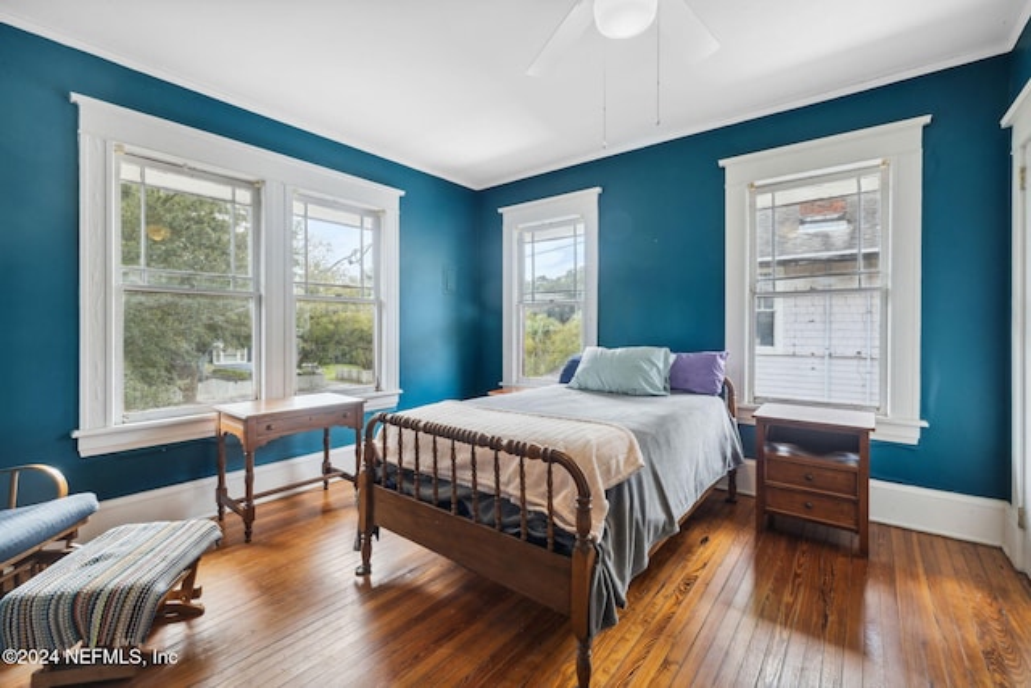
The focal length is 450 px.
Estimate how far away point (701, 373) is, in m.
3.090
